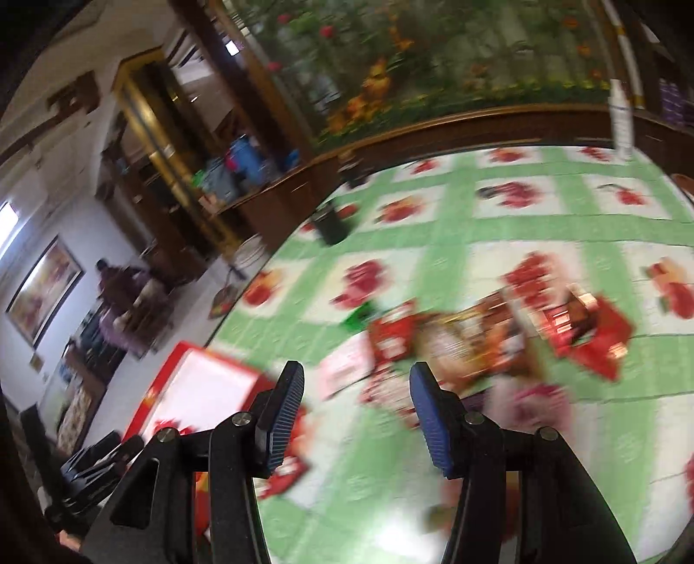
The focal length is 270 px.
Farther one, the box at 204,381 or the point at 168,280? The point at 168,280 is further away.
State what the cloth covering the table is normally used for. Protecting and decorating a table
Tell me how far into the scene the point at 348,456 sits, measured from the camera. No need to be exact. That's 196 mm.
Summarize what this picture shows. A black two-fingered gripper reaches over a table with a checked cloth, where colorful snack packets are piled beside a red and white box, with a room visible in the background.
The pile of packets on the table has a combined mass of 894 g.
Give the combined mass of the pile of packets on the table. 894 g
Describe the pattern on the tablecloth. It has a green and white checked pattern with pictures of red fruit in the white squares.
